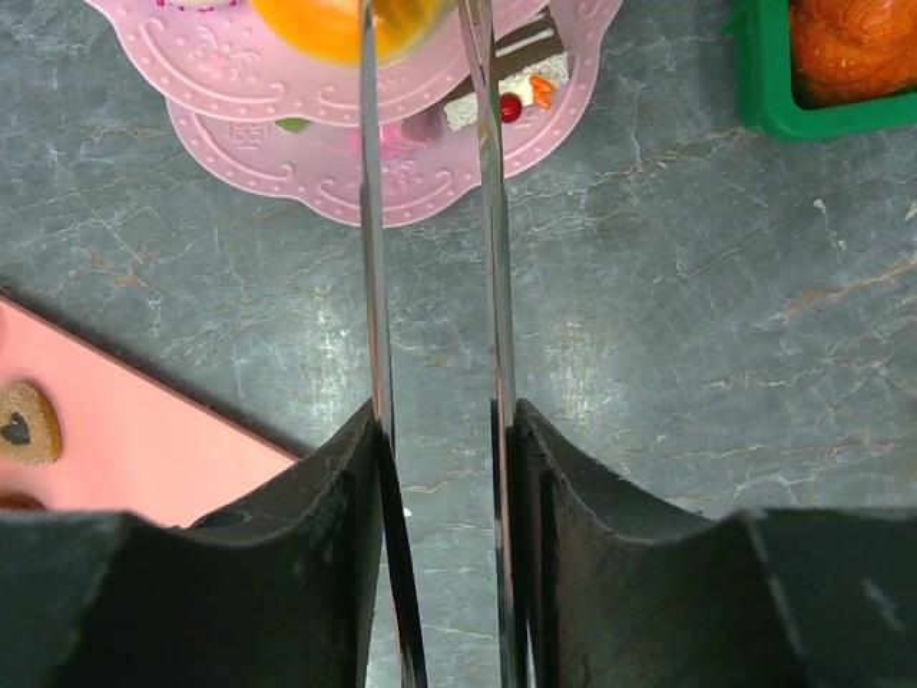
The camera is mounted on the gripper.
Is the straight-line separation between the pink tray at (151,455) and the gripper's fingertips more than 20 centimeters?
=> Yes
From the heart cookie at (30,429), in which camera directions and by how much does the pink tray at (151,455) lie? Left/right, up/down, forward/back please.
=> Right by 6.9 centimeters / down by 1.7 centimeters / forward by 0.8 centimeters
